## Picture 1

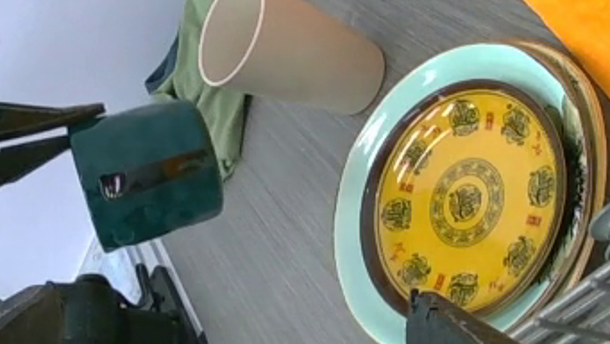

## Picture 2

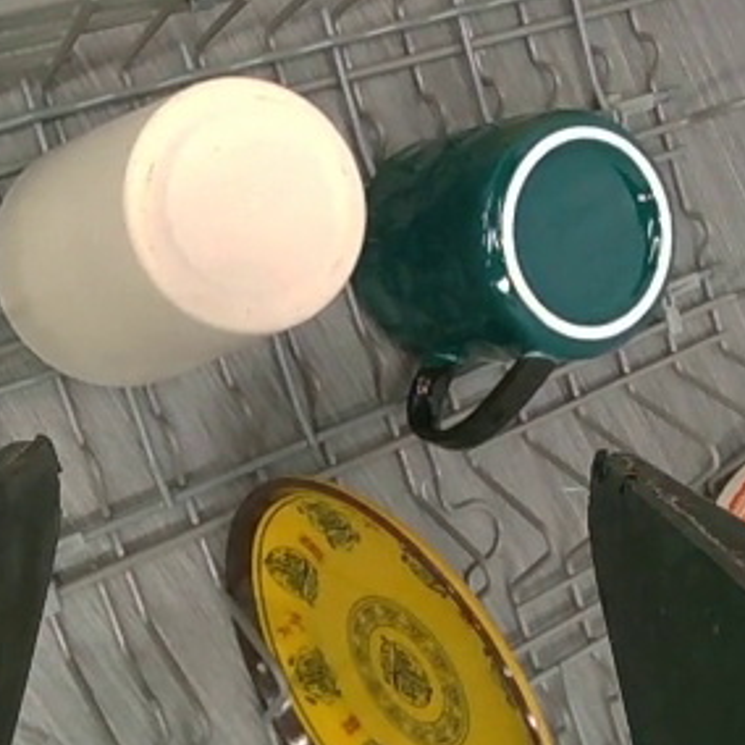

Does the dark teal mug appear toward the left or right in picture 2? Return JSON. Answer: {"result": "right"}
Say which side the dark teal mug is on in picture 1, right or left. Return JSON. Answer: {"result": "left"}
